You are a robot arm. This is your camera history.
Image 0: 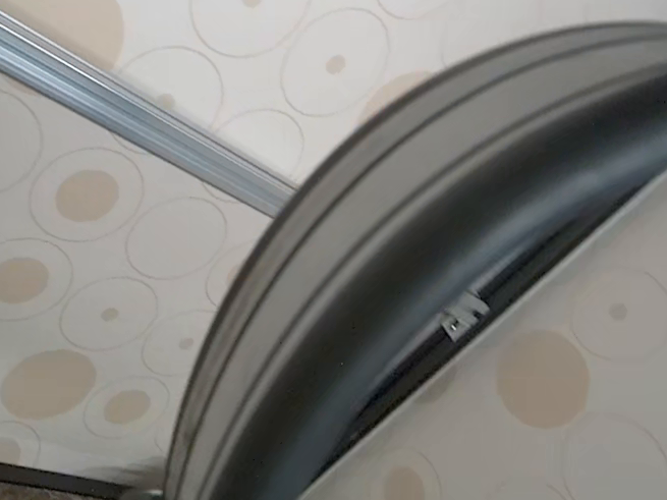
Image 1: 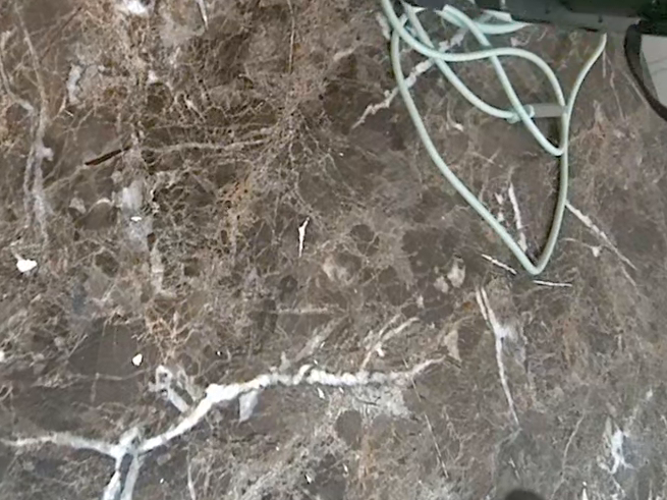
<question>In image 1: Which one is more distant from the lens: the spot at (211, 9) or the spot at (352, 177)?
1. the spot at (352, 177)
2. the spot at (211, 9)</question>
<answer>1. the spot at (352, 177)</answer>
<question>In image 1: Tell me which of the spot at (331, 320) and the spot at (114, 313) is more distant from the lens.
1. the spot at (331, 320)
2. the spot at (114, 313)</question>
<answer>1. the spot at (331, 320)</answer>
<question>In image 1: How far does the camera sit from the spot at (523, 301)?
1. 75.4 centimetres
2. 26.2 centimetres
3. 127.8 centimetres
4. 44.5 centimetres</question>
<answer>4. 44.5 centimetres</answer>
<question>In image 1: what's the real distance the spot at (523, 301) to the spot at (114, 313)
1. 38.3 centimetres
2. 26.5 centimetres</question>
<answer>2. 26.5 centimetres</answer>
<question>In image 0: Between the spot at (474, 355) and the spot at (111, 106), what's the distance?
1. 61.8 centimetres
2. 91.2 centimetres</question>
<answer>1. 61.8 centimetres</answer>
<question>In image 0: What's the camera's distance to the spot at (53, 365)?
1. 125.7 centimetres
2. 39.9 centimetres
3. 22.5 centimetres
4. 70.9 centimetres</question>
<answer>4. 70.9 centimetres</answer>
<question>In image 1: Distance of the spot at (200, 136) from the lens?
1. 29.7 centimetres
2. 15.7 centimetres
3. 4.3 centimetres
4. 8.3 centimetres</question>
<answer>1. 29.7 centimetres</answer>
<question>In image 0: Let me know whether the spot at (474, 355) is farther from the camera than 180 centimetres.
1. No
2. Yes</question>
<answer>1. No</answer>
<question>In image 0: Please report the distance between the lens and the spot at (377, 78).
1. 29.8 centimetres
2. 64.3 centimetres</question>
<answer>2. 64.3 centimetres</answer>
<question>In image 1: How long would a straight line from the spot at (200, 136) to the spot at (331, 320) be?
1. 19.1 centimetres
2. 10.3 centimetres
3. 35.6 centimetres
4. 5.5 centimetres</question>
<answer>2. 10.3 centimetres</answer>
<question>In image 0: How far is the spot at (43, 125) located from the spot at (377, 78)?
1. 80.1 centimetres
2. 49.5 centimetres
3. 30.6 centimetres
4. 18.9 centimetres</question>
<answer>3. 30.6 centimetres</answer>
